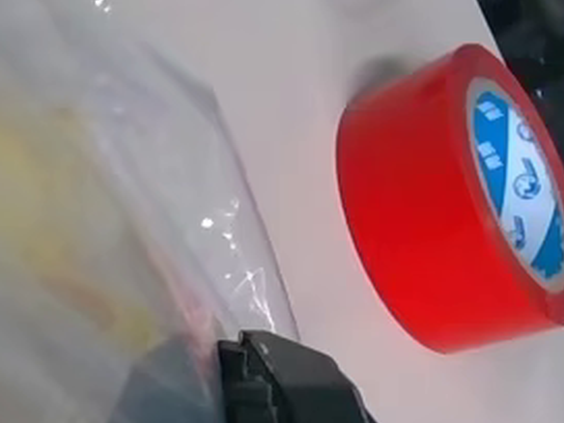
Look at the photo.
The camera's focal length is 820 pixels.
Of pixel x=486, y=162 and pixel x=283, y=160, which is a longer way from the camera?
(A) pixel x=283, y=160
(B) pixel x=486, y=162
(B) pixel x=486, y=162
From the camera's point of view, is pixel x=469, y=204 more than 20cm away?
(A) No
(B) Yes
(B) Yes
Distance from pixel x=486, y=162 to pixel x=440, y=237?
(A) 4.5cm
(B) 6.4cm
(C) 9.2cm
(A) 4.5cm
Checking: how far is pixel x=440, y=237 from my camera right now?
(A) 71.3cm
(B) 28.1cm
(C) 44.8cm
(B) 28.1cm
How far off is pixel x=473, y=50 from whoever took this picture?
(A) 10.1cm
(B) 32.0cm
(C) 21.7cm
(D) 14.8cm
(B) 32.0cm
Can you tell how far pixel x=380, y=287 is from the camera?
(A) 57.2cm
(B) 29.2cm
(B) 29.2cm
